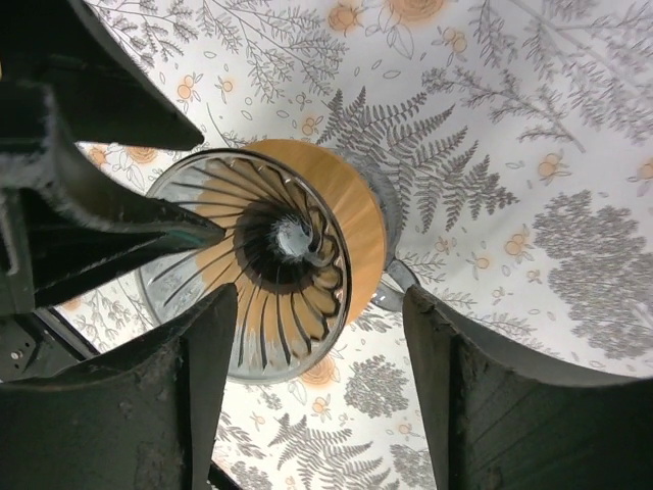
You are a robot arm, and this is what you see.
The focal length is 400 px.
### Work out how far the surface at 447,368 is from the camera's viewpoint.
I'd say 9.7 cm.

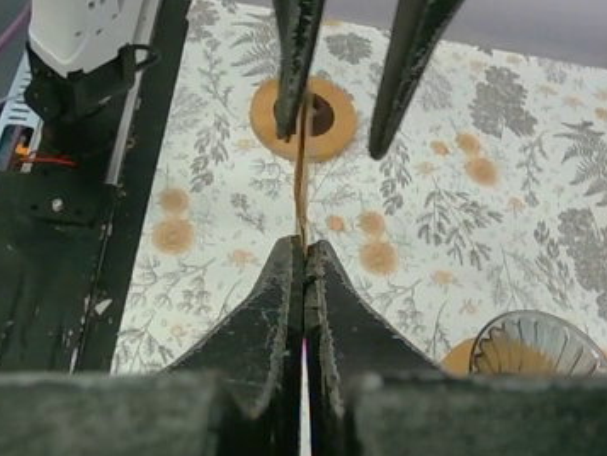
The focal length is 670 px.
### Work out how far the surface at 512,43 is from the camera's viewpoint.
I'd say 95.2 cm.

